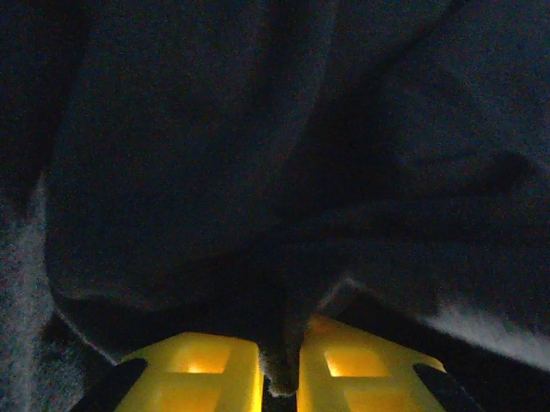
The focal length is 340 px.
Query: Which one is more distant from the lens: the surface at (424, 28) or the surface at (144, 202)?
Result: the surface at (424, 28)
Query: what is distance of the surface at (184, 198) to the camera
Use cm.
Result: 9.3 centimetres
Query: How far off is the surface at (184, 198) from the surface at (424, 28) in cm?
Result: 10.2 centimetres
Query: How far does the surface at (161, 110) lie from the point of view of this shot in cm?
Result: 9.2 centimetres
